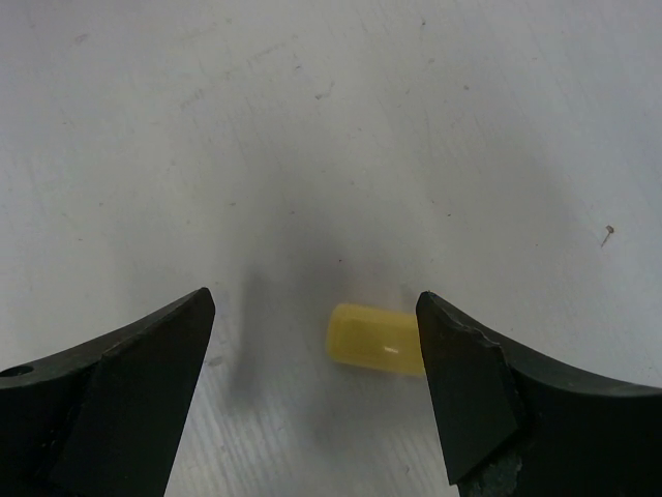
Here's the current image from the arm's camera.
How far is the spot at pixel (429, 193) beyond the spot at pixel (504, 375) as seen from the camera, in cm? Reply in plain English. By about 10.0 cm.
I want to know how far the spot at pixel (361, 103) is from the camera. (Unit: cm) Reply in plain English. Close to 18.2 cm.
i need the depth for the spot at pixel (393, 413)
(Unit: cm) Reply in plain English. Maybe 16.7 cm.
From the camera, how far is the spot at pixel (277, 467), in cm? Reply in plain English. The camera is 16.7 cm from the spot at pixel (277, 467).
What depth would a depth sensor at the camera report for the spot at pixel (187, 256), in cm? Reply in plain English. Depth: 17.8 cm.
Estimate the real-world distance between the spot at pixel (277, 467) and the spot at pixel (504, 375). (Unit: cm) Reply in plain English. The distance is about 12.4 cm.
